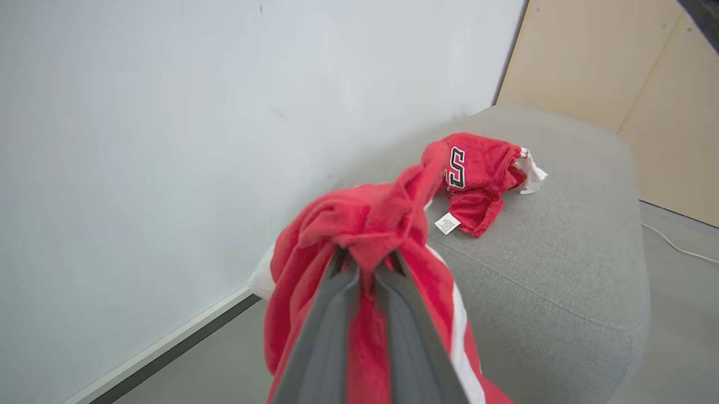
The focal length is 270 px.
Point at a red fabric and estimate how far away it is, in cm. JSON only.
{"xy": [490, 175], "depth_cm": 40.6}
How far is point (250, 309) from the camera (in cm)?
67.2
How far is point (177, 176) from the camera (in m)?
0.421
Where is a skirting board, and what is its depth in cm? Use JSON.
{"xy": [128, 369], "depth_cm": 47.6}
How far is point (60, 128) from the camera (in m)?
0.294
